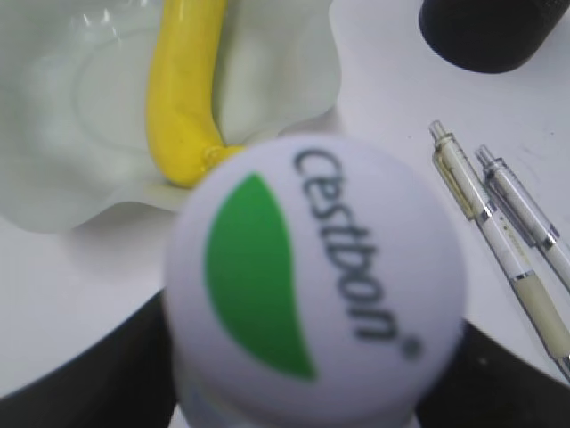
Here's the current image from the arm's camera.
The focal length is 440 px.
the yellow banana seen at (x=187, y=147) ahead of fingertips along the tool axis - 91 mm.
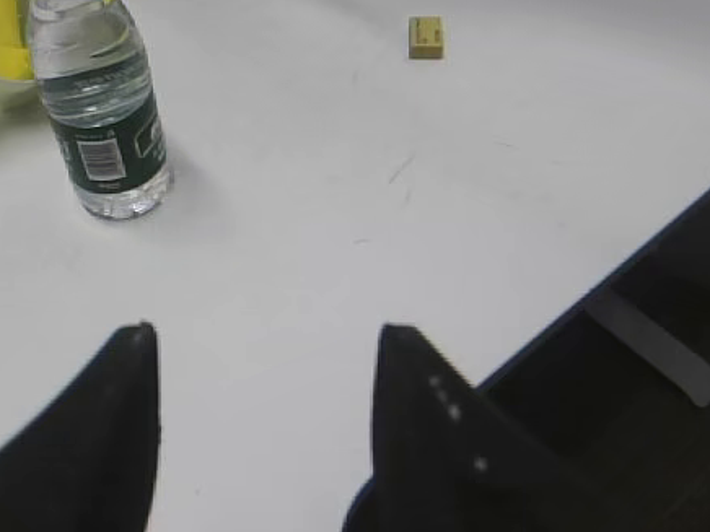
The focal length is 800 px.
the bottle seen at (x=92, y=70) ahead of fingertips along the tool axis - 280 mm.
